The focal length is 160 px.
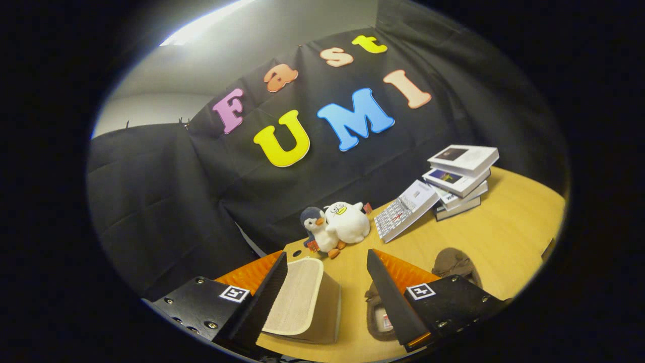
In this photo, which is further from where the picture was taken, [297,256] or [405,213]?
[297,256]

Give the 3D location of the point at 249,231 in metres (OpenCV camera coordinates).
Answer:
(-0.573, 0.372, 1.093)

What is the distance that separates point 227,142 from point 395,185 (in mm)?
1149

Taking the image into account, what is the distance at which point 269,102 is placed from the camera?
875mm

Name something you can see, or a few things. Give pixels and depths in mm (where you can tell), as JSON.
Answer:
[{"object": "desk", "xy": [484, 227]}, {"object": "calendar", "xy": [405, 210], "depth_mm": 528}, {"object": "shoes", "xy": [453, 264], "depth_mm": 226}, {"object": "box", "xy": [302, 302]}, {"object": "duck", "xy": [348, 221], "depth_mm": 605}, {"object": "penguin", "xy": [319, 233], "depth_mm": 615}]

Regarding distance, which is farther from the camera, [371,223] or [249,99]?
[249,99]

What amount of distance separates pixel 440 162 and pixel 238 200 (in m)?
1.221

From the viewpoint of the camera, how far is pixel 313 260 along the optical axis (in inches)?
14.37

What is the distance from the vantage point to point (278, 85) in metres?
0.839

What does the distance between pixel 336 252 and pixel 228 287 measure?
58.7cm

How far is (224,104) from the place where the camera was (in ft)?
2.973

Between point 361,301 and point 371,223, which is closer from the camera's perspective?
point 361,301

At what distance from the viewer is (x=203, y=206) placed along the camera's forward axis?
2.950 ft

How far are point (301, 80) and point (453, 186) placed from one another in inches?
40.43

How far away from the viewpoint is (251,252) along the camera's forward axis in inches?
40.64

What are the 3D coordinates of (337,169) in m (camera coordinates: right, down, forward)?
(0.058, -0.118, 0.925)

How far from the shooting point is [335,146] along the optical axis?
35.27 inches

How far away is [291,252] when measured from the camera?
2.691 feet
